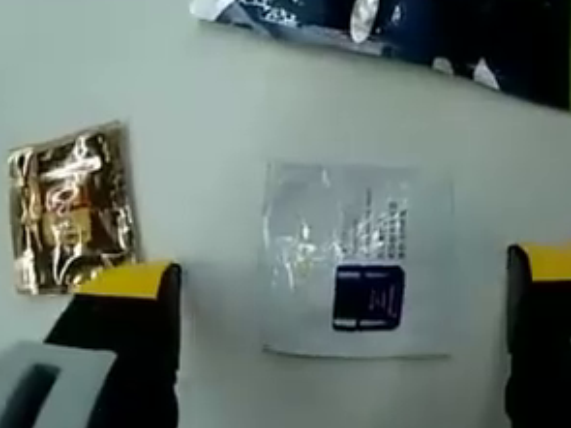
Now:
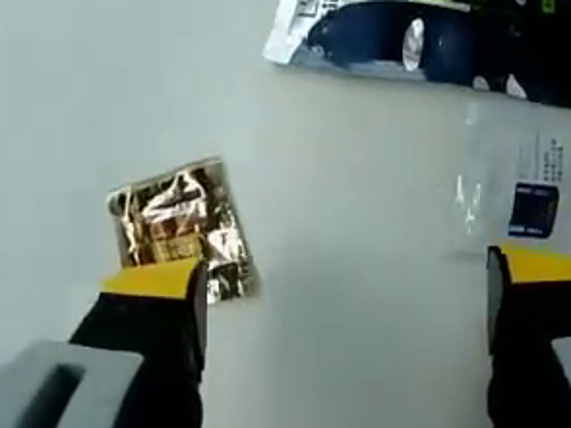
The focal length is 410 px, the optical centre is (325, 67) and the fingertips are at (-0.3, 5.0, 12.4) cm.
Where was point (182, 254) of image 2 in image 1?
[72, 232]
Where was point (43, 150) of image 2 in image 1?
out of view
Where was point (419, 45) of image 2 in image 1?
[371, 13]
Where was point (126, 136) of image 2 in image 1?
[36, 93]
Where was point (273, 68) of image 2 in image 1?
[201, 26]
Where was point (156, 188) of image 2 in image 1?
[55, 152]
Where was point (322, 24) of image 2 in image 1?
out of view
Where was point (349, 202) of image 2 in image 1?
[265, 191]
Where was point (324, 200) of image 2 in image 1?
[235, 185]
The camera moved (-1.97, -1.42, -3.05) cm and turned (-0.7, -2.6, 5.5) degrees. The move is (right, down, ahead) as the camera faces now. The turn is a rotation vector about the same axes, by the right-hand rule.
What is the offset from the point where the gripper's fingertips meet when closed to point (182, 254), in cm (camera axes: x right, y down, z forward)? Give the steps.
In image 1: (72, 232)
Lens distortion: too large to triangulate
Depth by eye ~ 16.0 cm
Right of the camera ~ -6.3 cm
Down from the camera ~ 8.3 cm
Offset = (right, down, depth) - fingertips = (-6.3, 8.3, 16.0) - (-0.3, 5.0, 12.4) = (-6.0, 3.3, 3.6) cm
Between the fingers? no
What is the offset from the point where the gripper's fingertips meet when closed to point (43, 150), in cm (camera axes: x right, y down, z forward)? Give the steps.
In image 1: out of view, so can't triangulate
Depth by eye ~ 18.9 cm
Right of the camera ~ -16.0 cm
Down from the camera ~ 4.7 cm
Offset = (right, down, depth) - fingertips = (-16.0, 4.7, 18.9) - (-0.3, 5.0, 12.4) = (-15.7, -0.3, 6.5) cm
Between the fingers? no
